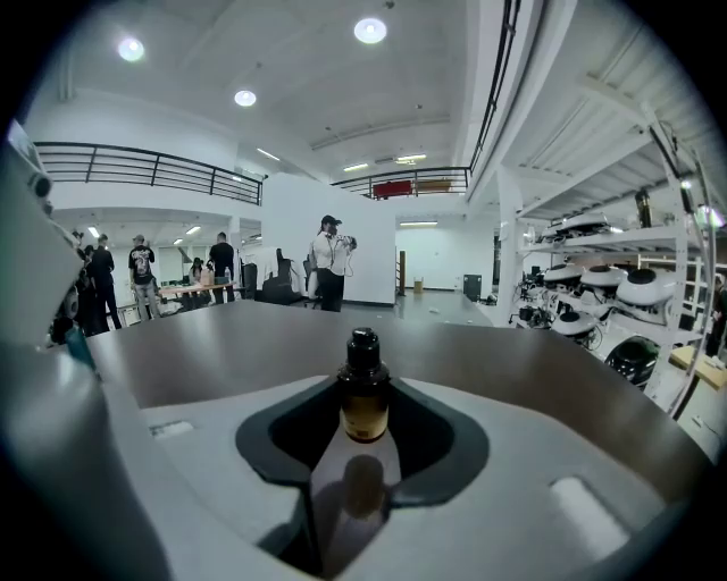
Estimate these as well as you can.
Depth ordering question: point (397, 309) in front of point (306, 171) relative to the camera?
Yes.
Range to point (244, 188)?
3.80 metres.
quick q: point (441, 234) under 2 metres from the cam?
No.
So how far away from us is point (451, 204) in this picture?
3.98 metres.
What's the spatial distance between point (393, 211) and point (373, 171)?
5.51 metres.
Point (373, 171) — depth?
7.02 metres.
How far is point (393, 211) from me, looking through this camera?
3.26 metres.
